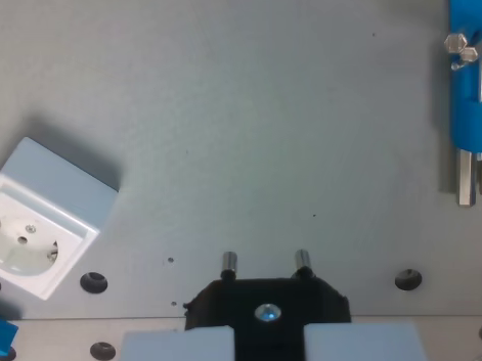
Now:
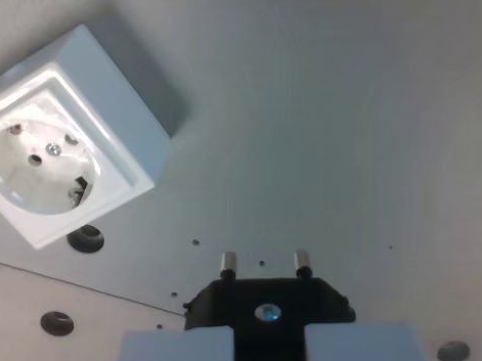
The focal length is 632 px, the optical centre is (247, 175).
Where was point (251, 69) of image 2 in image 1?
[149, 124]
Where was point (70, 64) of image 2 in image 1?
[14, 170]
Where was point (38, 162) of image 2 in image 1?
[25, 240]
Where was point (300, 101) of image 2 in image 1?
[194, 134]
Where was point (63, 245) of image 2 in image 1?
[79, 292]
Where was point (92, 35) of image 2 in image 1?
[34, 141]
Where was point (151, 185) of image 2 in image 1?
[97, 232]
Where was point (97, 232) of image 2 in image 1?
[101, 275]
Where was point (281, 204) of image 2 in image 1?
[218, 211]
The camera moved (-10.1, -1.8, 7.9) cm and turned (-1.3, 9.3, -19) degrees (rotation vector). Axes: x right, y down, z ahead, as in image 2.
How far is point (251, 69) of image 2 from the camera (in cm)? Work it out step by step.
Match in image 1: (149, 124)
Lens distortion: small
Corrected for the turn = (149, 124) rotated by (1.3, -9.3, 19) degrees = (67, 60)
Shift in x = 67 - 251 = -184 px
Pixels from centre = 67 - 247 = -180 px
Depth = (focal length * move right - pixels from centre * move ahead) / shift = (632 * (-10.1) - (-180) * 7.9) / (-184) = (-6383.2 - (-1422)) / (-184) = -4961.2 / (-184) = 27.0 cm
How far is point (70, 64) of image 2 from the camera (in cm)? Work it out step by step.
Match in image 1: (14, 170)
Lens distortion: small
Corrected for the turn = (14, 170) rotated by (1.3, -9.3, 19) degrees = (-91, 56)
Shift in x = -91 - 70 = -161 px
Pixels from centre = -91 - 247 = -338 px
Depth = (focal length * move right - pixels from centre * move ahead) / shift = (632 * (-10.1) - (-338) * 7.9) / (-161) = (-6383.2 - (-2670.2)) / (-161) = -3713 / (-161) = 23.1 cm
